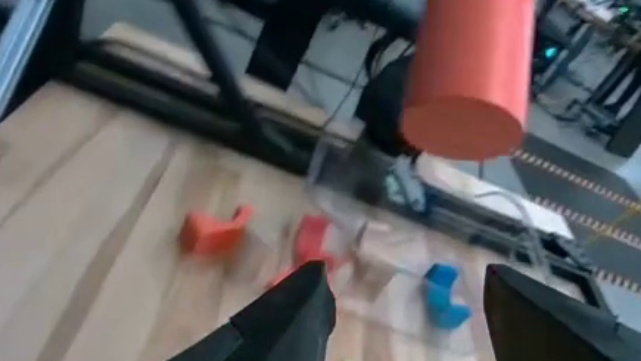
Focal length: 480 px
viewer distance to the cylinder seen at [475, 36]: 4.1 in.
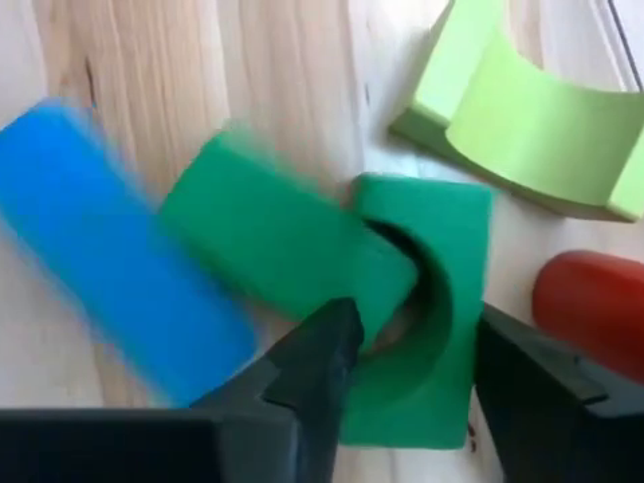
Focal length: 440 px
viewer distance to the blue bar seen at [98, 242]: 4.0 in.
